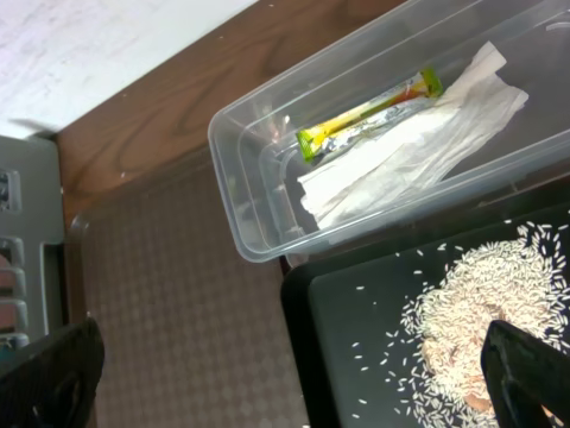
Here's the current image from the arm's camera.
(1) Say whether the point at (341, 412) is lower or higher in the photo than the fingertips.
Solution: Lower
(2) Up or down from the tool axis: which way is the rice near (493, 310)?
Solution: Down
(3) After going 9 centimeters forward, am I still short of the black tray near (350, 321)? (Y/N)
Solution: Y
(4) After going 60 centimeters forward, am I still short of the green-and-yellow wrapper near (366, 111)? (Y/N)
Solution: N
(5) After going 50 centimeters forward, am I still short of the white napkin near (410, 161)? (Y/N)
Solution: N
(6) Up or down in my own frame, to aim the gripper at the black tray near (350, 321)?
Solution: Down
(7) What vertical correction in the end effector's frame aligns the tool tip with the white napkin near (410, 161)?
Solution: 28 millimeters down
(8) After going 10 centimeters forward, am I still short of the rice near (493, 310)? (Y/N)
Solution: Y
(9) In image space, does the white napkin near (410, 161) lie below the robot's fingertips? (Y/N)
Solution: N
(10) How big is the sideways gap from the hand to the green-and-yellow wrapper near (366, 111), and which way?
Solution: 68 millimeters to the right
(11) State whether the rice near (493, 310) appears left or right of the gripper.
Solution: Right
